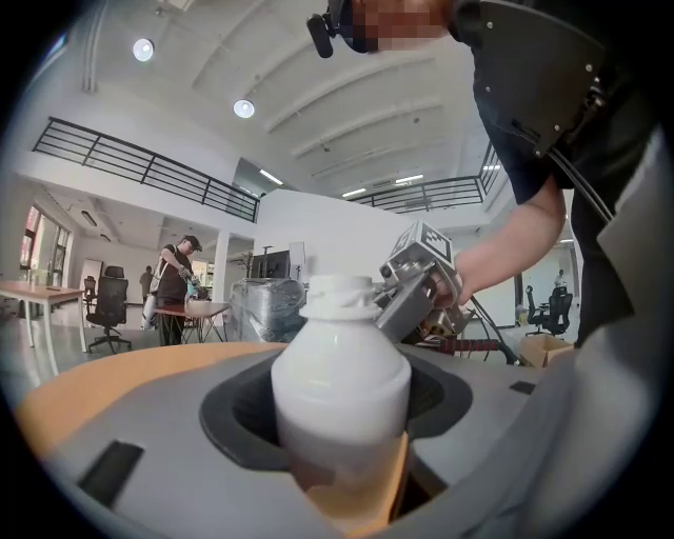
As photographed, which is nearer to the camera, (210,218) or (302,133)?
(210,218)

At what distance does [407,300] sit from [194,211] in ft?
17.147

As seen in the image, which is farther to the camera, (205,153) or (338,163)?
(338,163)

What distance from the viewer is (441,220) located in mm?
3889

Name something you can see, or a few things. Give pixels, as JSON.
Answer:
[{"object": "bottle", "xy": [342, 390]}]

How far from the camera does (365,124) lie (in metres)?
4.639

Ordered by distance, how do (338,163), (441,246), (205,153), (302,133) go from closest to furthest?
(441,246)
(205,153)
(302,133)
(338,163)

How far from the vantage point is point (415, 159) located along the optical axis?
19.499 feet

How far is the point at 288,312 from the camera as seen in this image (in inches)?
58.50

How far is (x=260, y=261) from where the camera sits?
366.7 cm

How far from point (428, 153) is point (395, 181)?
2129 mm

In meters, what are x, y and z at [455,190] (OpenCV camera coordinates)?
(3.850, -2.496, 4.155)

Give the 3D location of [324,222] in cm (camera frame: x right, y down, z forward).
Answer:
(-27.1, -102.8, 360.1)

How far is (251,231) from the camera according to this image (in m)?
4.876

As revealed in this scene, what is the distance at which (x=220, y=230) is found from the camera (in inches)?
157.11

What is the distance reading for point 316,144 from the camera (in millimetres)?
5572

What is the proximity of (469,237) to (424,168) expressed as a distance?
4.183 meters

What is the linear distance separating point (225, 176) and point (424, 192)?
6417mm
